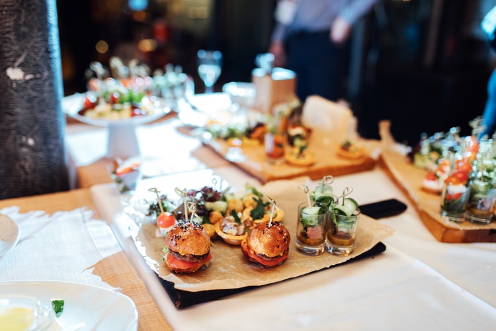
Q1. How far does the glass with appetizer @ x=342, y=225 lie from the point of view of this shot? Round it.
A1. Roughly 89 centimeters from the viewpoint.

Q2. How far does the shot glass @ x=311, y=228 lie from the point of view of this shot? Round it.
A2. Roughly 89 centimeters from the viewpoint.

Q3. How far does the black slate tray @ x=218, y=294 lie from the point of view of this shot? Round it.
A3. Roughly 83 centimeters from the viewpoint.

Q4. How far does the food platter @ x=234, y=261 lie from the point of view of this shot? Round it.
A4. Roughly 89 centimeters from the viewpoint.

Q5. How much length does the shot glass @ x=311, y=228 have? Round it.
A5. It measures roughly 6 centimeters.

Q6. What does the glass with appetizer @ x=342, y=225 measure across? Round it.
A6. I'd say 4 centimeters.

